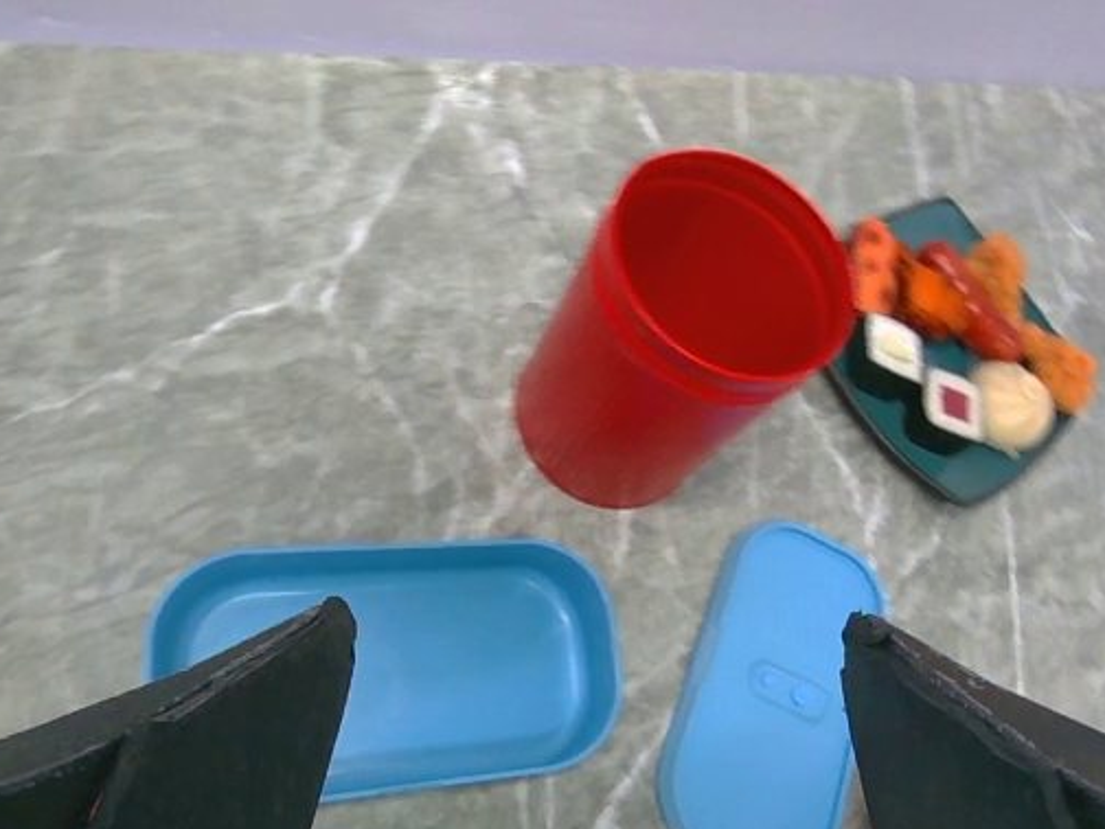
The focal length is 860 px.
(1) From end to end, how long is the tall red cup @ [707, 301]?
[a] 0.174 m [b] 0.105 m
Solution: [a] 0.174 m
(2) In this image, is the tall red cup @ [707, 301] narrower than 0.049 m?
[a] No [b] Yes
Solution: [a] No
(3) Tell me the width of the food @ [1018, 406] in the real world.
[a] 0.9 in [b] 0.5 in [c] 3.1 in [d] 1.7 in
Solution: [d] 1.7 in
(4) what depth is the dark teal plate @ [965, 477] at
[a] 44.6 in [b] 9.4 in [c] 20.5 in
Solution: [c] 20.5 in
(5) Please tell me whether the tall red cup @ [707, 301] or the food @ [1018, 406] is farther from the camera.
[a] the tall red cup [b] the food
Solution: [b] the food
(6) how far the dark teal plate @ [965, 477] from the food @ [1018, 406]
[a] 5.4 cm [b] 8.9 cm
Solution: [a] 5.4 cm
